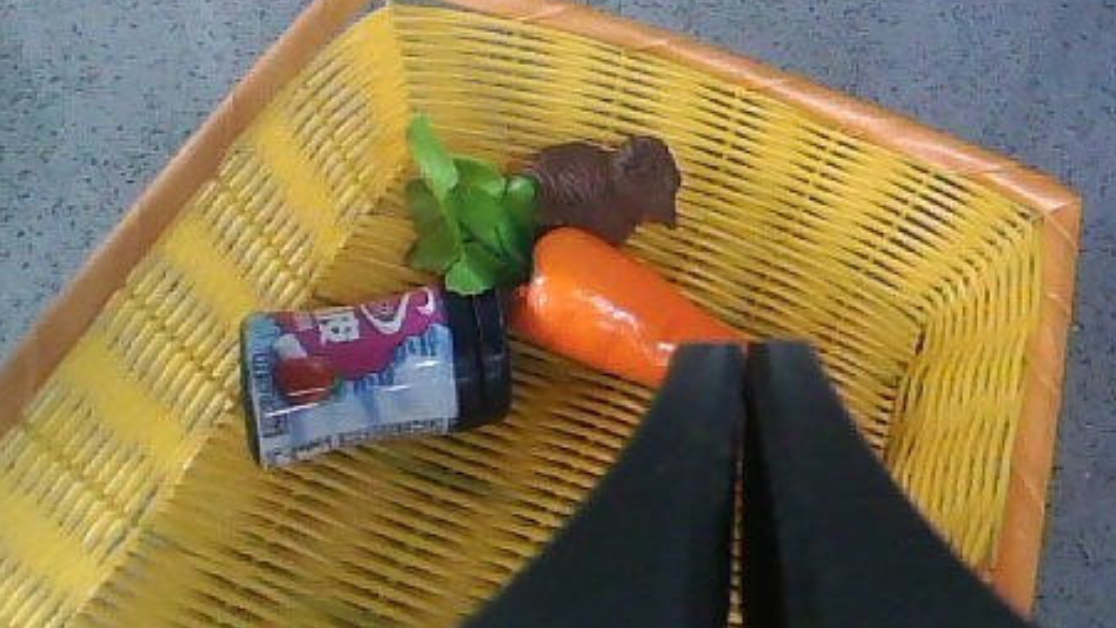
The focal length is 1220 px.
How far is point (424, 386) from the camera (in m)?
0.379
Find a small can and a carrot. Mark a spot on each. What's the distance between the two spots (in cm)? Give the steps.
Small can: pixel (412, 362), depth ≈ 37.9 cm
Carrot: pixel (592, 300), depth ≈ 40.0 cm
Gap across the image ≈ 5.6 cm
Depth gap = 40.0 − 37.9 = 2.1 cm
Distance = √(gap across the image² + depth gap²) = √(5.6² + 2.1²) = 6.0 cm
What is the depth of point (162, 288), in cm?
37.3
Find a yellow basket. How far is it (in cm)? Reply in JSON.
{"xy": [169, 597], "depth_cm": 36.6}
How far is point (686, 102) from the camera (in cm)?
46.2
